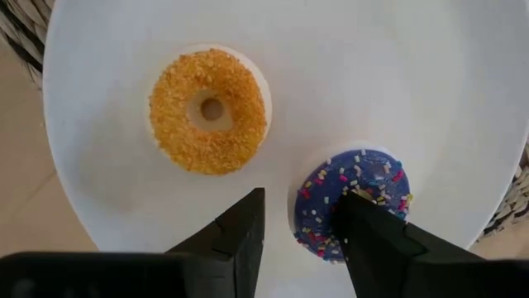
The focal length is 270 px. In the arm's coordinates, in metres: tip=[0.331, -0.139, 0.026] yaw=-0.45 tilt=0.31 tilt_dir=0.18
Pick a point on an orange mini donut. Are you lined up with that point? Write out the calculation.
Orange mini donut: at (210, 140)
Going straight down, the gripper lands at: (291, 198)
Offset right in the picture ≈ -0.031 m
Offset up in the picture ≈ 0.026 m
Picture right, in the arm's axes = (cos(yaw), sin(yaw)) = (cos(-0.45), sin(-0.45)) = (0.900, -0.435)
Picture up, in the arm's axes = (-sin(yaw), cos(yaw)) = (0.435, 0.900)
Move = offset right × picture right + offset up × picture up = -0.031 × (0.900, -0.435) + 0.026 × (0.435, 0.900) = (-0.017, 0.037) m
Target = tip + move = (0.331, -0.139) + (-0.017, 0.037) = (0.314, -0.102) m
Distance to move = √((-0.017)² + 0.037²) = 0.041 m
Lined up (within 0.02 m)? 0.041 ≥ 0.02, so no
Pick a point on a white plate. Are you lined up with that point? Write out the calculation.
White plate: at (399, 75)
Going straight down, the gripper lands at: (291, 198)
Offset right in the picture ≈ 0.062 m
Offset up in the picture ≈ 0.052 m
Picture right, in the arm's axes = (cos(yaw), sin(yaw)) = (cos(-0.45), sin(-0.45)) = (0.900, -0.435)
Picture up, in the arm's axes = (-sin(yaw), cos(yaw)) = (0.435, 0.900)
Move = offset right × picture right + offset up × picture up = 0.062 × (0.900, -0.435) + 0.052 × (0.435, 0.900) = (0.078, 0.020) m
Target = tip + move = (0.331, -0.139) + (0.078, 0.020) = (0.409, -0.119) m
Distance to move = √(0.078² + 0.020²) = 0.081 m
Lined up (within 0.02 m)? 0.081 ≥ 0.02, so no
